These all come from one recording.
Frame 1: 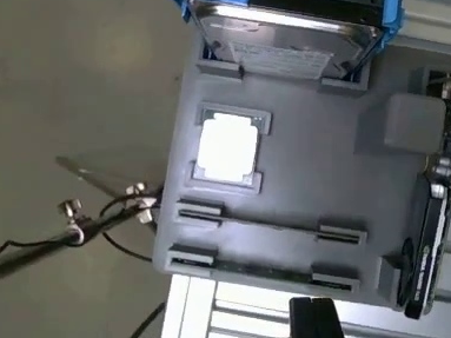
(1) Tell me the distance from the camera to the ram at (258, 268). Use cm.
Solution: Estimated at 36.8 centimeters.
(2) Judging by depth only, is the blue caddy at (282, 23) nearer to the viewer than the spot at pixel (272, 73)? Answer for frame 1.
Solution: Yep.
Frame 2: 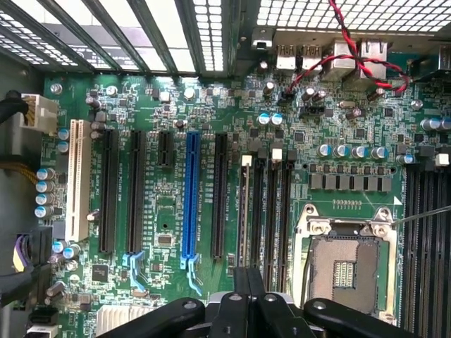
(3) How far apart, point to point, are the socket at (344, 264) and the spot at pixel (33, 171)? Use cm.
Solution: Estimated: 24.1 centimeters.
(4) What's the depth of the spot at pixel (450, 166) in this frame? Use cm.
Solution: 19.0 centimeters.
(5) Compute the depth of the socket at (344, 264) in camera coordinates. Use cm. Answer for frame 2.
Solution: Approximately 20.6 centimeters.
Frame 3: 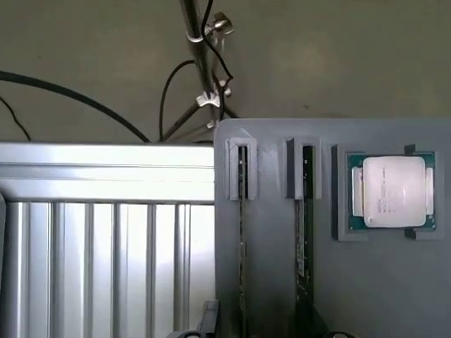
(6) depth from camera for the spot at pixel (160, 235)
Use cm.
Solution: Around 21.3 centimeters.
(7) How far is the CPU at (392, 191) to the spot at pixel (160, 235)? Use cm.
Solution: Around 14.5 centimeters, point to point.
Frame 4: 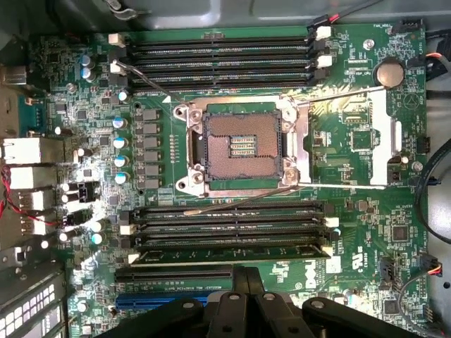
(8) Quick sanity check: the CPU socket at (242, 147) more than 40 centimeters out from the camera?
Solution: Nope.
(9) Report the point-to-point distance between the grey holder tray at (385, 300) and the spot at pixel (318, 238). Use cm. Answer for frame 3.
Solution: Approximately 5.8 centimeters.
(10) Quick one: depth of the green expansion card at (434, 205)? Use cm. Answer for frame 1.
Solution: 28.0 centimeters.
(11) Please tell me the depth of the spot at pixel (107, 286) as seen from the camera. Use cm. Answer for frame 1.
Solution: I'd estimate 127.9 centimeters.
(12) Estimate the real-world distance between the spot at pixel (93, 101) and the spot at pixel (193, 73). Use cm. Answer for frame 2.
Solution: approx 7.5 centimeters
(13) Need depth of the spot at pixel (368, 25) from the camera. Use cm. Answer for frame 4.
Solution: Around 21.0 centimeters.
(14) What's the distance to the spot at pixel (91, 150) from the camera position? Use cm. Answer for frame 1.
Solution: It's roughly 126.5 centimeters from the lens.
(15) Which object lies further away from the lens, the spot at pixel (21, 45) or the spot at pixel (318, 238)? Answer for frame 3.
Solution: Farther: the spot at pixel (21, 45)
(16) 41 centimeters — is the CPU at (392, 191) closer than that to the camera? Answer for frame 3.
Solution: Yep.
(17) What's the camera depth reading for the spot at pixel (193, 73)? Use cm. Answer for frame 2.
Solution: Looks like 20.2 centimeters.
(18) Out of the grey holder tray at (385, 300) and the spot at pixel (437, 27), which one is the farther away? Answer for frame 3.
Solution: The spot at pixel (437, 27), it's more distant.
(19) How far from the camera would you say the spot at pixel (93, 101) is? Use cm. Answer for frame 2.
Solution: Its depth is about 19.7 centimeters.
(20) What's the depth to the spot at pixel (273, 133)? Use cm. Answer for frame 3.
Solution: It's about 20.5 centimeters away.
